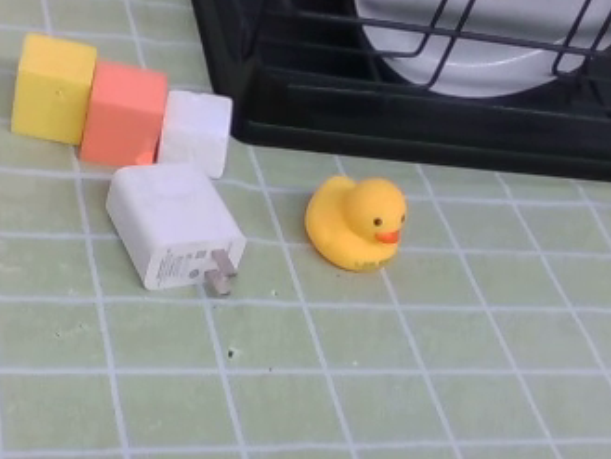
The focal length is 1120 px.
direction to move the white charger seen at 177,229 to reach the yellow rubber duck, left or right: right
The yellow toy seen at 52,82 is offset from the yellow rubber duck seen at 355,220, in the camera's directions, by 14cm to the left, 6cm up and 0cm forward.
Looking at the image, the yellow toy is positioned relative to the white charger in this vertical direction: up.
